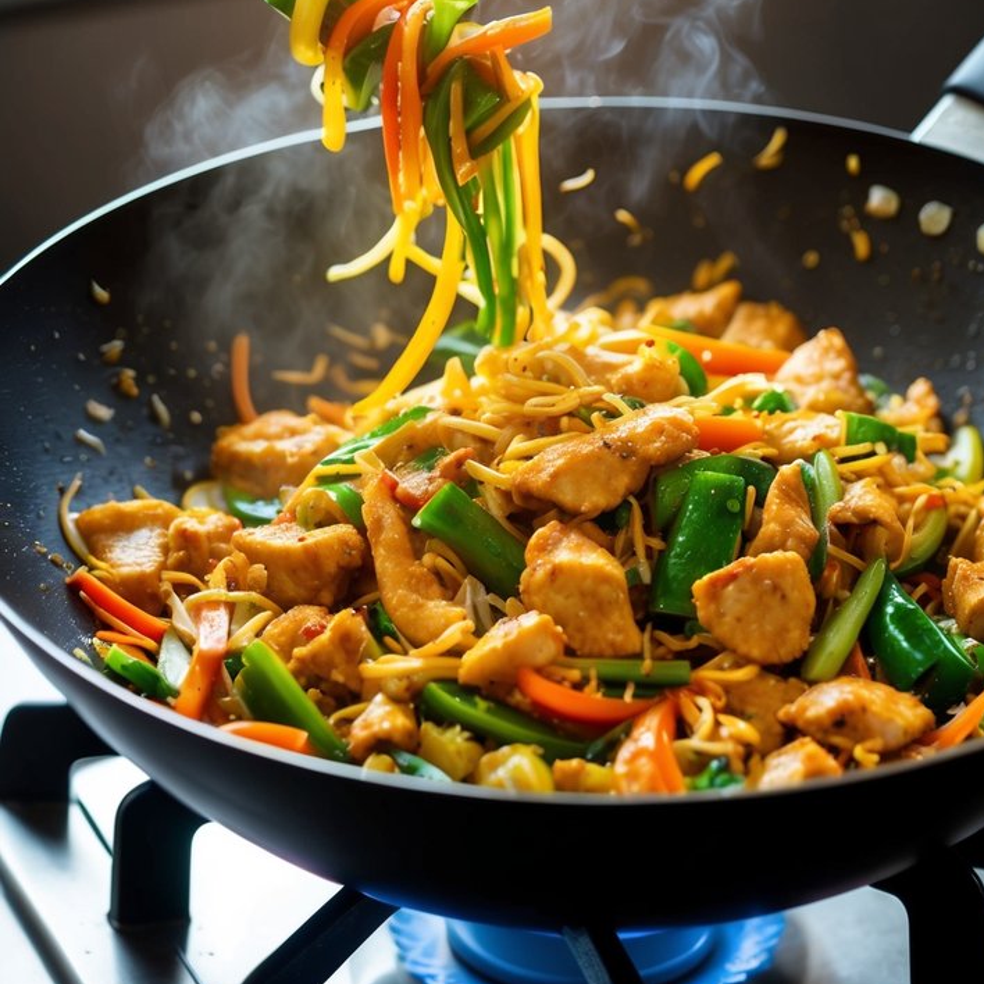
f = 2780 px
The span of the chicken piece seen at (605, 462) along its longest direction is 5.2 centimeters.
The depth of the chicken piece seen at (605, 462) is 73.8 centimeters.
Between the orange carrot strip seen at (722, 352) and the gas burner, the object deeper in the scene is the orange carrot strip.
